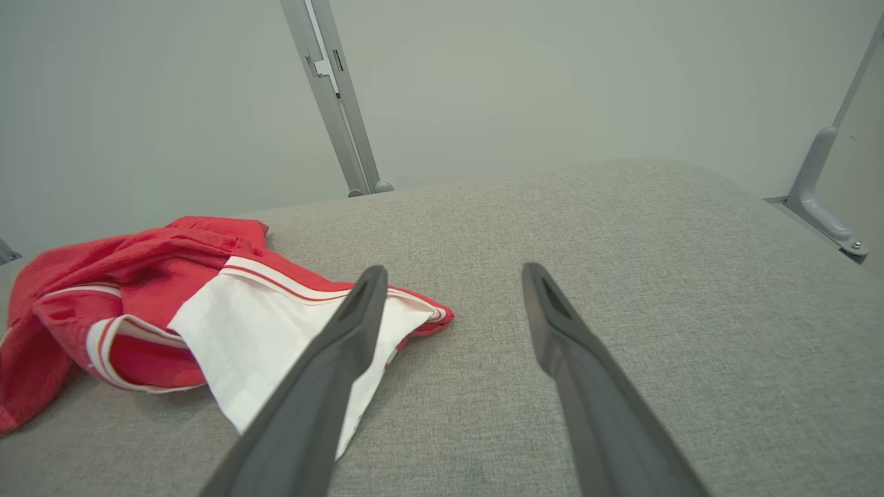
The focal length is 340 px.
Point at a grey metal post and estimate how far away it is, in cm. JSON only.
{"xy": [338, 104], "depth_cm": 65.5}
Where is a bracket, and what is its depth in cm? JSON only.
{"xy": [806, 190], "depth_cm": 71.1}
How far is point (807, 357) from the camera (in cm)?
18.1
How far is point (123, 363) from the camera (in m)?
0.182
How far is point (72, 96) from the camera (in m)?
0.632
